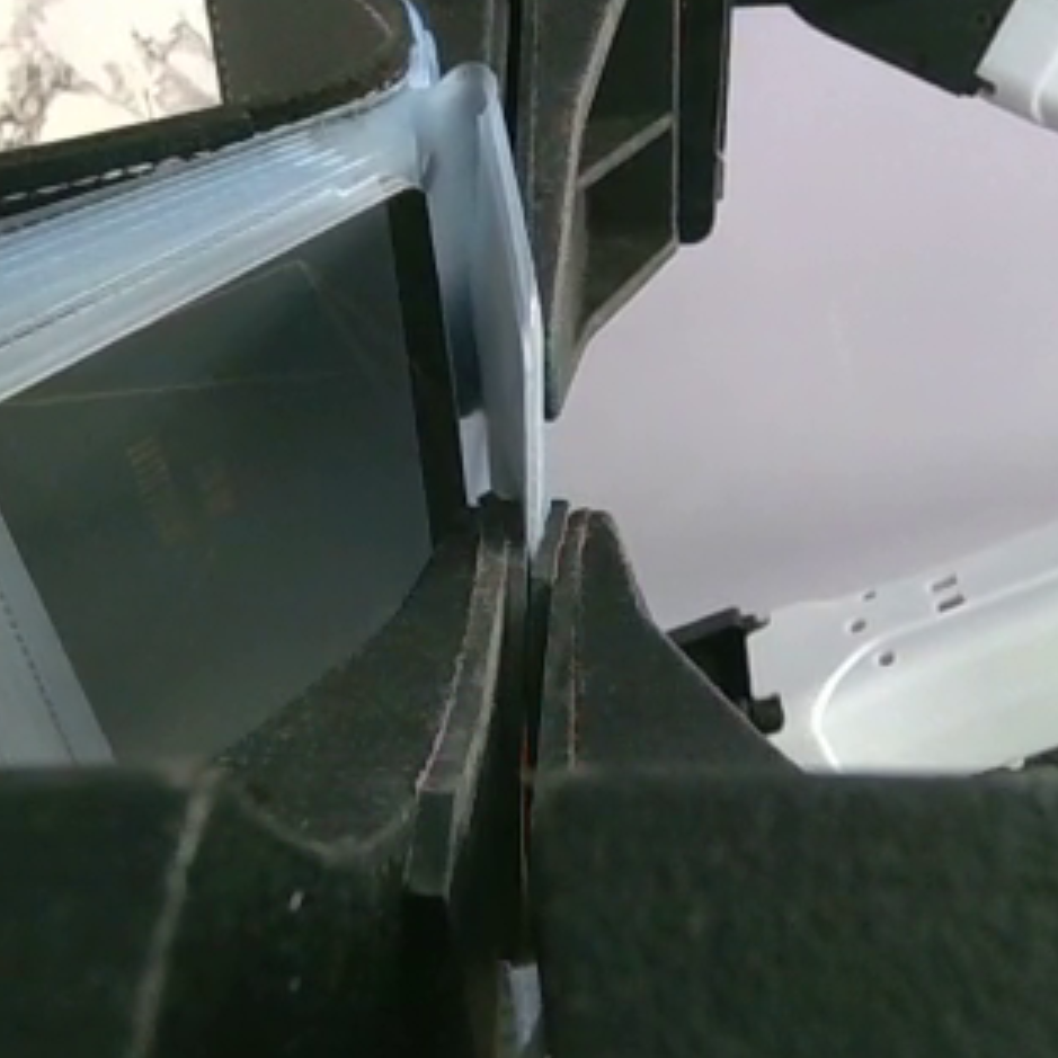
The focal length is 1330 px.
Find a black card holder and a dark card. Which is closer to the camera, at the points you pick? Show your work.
Black card holder: at (309, 25), depth ≈ 17.9 cm
Dark card: at (228, 491), depth ≈ 14.7 cm
Comparison: 14.7 < 17.9
Closer to the camera: dark card
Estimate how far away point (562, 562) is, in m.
0.119
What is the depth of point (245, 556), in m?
0.152
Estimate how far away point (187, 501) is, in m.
0.144
